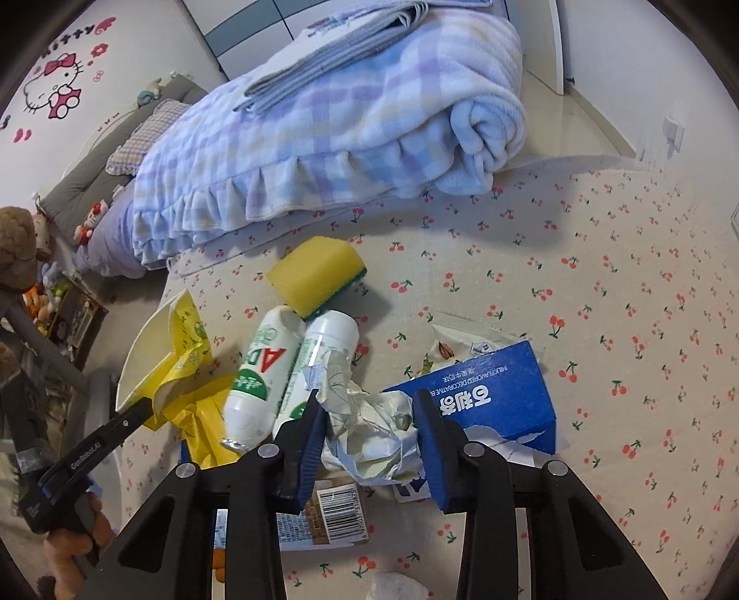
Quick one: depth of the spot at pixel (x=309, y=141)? about 21.0 cm
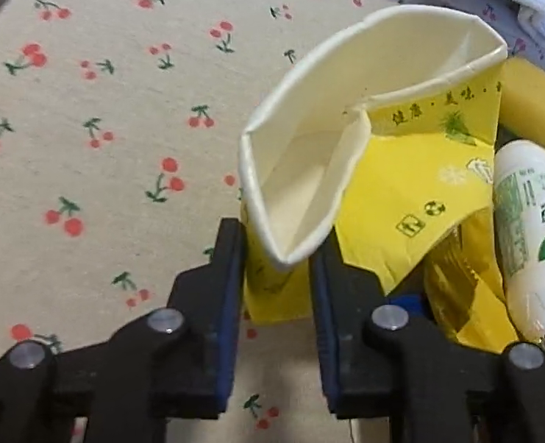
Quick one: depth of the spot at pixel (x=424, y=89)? about 14.3 cm
